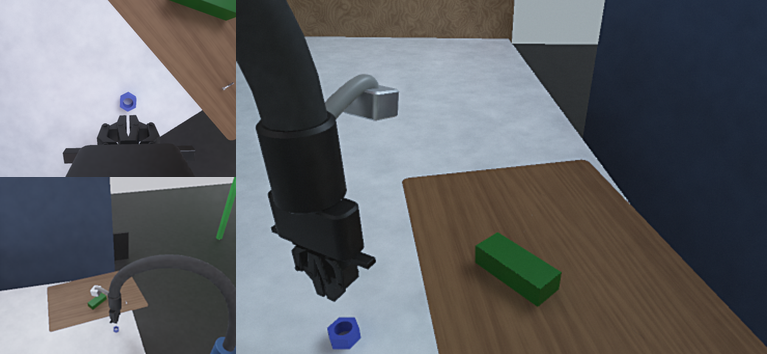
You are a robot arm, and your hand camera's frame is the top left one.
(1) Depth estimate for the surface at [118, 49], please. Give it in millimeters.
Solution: The depth is 187 millimeters.
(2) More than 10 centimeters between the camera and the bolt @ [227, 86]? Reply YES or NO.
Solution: YES.
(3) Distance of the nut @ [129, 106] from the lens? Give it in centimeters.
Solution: Roughly 20.1 centimeters.
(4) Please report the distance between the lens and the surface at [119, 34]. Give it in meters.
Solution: Depth: 0.182 meters.
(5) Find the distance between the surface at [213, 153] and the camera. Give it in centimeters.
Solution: Depth: 122.0 centimeters.
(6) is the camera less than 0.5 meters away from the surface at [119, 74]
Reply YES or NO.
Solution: YES.
